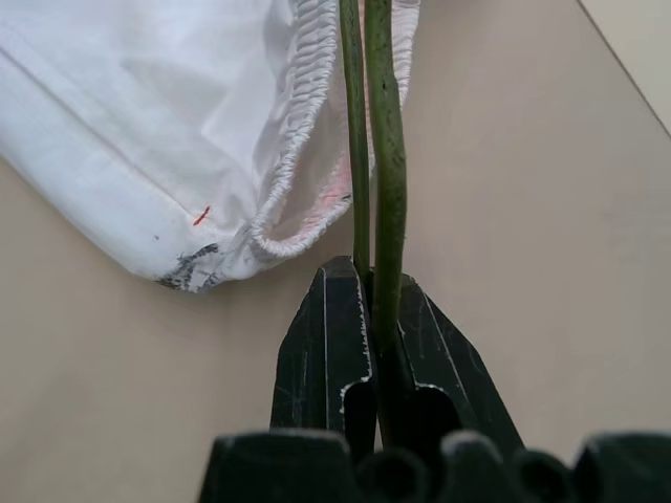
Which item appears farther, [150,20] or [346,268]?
[150,20]

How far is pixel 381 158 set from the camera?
0.060 m

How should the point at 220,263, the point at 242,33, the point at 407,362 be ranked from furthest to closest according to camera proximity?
the point at 242,33, the point at 220,263, the point at 407,362

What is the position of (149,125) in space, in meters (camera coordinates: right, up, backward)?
(-0.071, 0.048, -0.162)

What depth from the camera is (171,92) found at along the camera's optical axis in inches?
6.75

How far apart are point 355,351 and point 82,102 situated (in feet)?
0.506

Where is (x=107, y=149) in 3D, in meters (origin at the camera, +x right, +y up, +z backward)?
(-0.085, 0.038, -0.157)

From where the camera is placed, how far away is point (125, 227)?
0.145 m

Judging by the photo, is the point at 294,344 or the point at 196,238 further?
the point at 196,238

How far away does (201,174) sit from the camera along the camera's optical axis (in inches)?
6.29

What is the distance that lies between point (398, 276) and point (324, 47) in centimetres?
8.0

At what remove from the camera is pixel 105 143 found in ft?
0.516

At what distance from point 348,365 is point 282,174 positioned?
69 millimetres

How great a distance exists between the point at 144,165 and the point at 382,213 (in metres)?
0.126

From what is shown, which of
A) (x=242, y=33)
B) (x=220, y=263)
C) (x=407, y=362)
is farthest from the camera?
(x=242, y=33)

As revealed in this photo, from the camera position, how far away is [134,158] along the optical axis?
0.158m

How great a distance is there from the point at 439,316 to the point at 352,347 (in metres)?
0.018

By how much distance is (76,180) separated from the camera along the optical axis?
15.1 centimetres

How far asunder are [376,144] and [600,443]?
0.048 m

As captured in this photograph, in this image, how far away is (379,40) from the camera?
6.2 centimetres

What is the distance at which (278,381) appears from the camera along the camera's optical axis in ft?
0.203

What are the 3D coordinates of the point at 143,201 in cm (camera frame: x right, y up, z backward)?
(-6.9, 1.7, -15.1)

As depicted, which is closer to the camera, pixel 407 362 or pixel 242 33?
pixel 407 362
